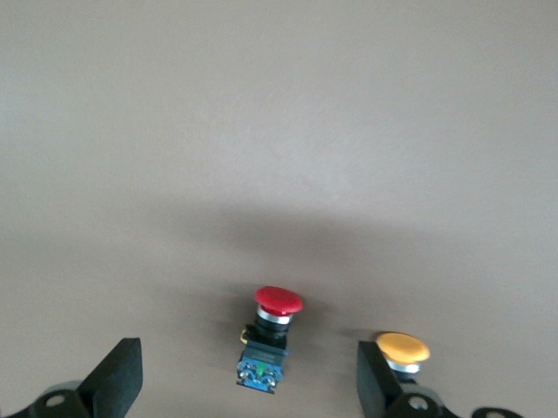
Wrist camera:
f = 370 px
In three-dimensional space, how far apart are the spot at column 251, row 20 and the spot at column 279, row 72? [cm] 4.8 cm.
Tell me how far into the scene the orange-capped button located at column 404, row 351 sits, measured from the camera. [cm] 28.5 cm.
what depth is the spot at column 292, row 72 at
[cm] 30.4 cm.
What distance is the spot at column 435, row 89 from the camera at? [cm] 29.7 cm.
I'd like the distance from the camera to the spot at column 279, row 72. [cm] 30.4 cm.
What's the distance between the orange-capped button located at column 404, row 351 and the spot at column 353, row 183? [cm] 13.9 cm.
